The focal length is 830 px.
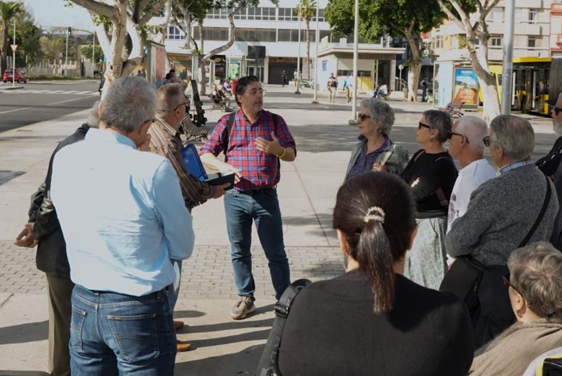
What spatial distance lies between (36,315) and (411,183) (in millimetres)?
2996

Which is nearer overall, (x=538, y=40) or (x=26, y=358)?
(x=26, y=358)

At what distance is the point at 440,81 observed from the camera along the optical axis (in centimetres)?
4322

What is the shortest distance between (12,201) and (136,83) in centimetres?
805

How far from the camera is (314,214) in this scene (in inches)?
418

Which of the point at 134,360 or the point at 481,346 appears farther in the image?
the point at 481,346

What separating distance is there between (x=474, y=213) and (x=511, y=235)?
19 centimetres

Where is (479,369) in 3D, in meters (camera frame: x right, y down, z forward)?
(0.76, 0.69, 3.20)

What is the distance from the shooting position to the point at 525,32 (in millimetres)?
76888

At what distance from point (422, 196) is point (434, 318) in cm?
244

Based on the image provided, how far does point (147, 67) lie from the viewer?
2228 centimetres

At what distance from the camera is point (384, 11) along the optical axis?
4545 cm

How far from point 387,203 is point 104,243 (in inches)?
48.8

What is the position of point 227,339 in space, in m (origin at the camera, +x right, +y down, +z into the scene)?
(-0.37, 1.02, 5.65)

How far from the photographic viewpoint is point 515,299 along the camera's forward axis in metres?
3.31

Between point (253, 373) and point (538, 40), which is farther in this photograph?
point (538, 40)

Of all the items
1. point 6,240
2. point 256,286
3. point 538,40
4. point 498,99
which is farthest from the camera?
point 538,40

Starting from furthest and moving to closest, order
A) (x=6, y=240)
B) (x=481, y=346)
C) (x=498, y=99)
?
(x=498, y=99) > (x=6, y=240) > (x=481, y=346)

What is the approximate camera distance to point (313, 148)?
19.1 meters

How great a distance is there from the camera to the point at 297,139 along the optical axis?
2118cm

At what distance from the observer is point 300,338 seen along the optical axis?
214cm

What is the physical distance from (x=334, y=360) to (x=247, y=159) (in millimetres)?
3783

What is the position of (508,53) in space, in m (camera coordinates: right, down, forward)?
(3.56, -2.10, 12.97)
